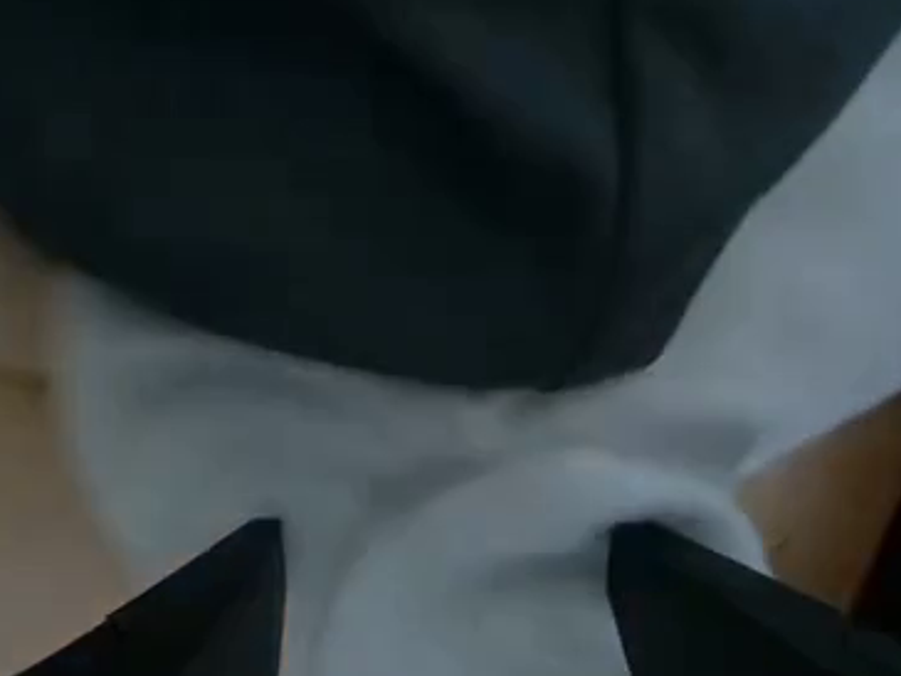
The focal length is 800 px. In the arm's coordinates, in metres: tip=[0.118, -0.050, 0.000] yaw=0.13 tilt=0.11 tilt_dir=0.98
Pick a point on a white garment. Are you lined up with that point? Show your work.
White garment: pixel (492, 576)
Where the gripper would land: (449, 536)
Error right in the picture ≈ 0.006 m
Error up in the picture ≈ -0.007 m
Picture right, in the arm's axes = (cos(yaw), sin(yaw)) = (cos(0.13), sin(0.13)) = (0.992, 0.130)
Picture up, in the arm's axes = (-sin(yaw), cos(yaw)) = (-0.130, 0.992)
Move = error right · picture right + error up · picture up = 0.006 · (0.992, 0.130) + (-0.007) · (-0.130, 0.992) = (0.007, -0.006) m
Goal = tip + move = (0.118, -0.050) + (0.007, -0.006) = (0.125, -0.056) m
Distance to move = √(0.007² + (-0.006)²) = 0.009 m
Lined up (within 0.02 m)? 0.009 < 0.02, so yes
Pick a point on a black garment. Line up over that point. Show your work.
Black garment: pixel (369, 131)
Where the gripper would land: (449, 536)
Error right in the picture ≈ -0.011 m
Error up in the picture ≈ 0.053 m
Picture right, in the arm's axes = (cos(yaw), sin(yaw)) = (cos(0.13), sin(0.13)) = (0.992, 0.130)
Picture up, in the arm's axes = (-sin(yaw), cos(yaw)) = (-0.130, 0.992)
Move = error right · picture right + error up · picture up = -0.011 · (0.992, 0.130) + 0.053 · (-0.130, 0.992) = (-0.018, 0.051) m
Goal = tip + move = (0.118, -0.050) + (-0.018, 0.051) = (0.100, 0.001) m
Distance to move = √((-0.018)² + 0.051²) = 0.054 m
Lined up to begin with (within 0.02 m)? 0.054 ≥ 0.02, so no
